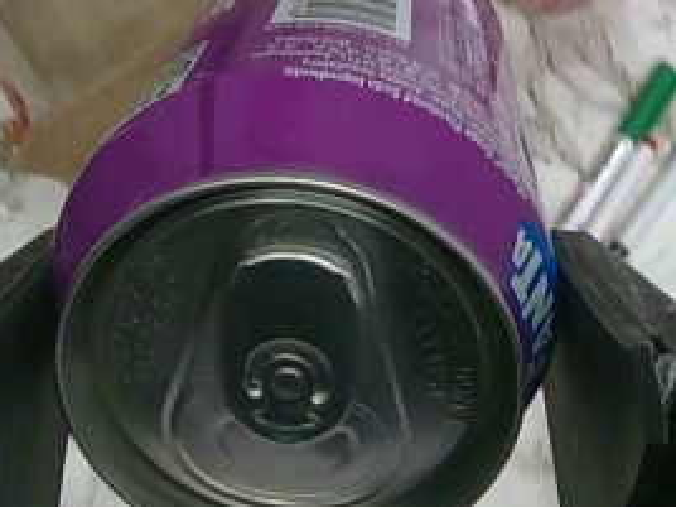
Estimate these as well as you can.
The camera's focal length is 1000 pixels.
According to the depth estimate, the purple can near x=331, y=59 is 118 mm from the camera.
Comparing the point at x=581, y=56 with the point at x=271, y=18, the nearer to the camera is the point at x=271, y=18.
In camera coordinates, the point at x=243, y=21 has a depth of 134 mm.
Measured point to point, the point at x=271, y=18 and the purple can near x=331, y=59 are 18 mm apart.
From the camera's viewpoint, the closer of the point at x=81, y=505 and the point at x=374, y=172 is the point at x=374, y=172.
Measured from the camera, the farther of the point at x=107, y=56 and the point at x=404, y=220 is the point at x=107, y=56.
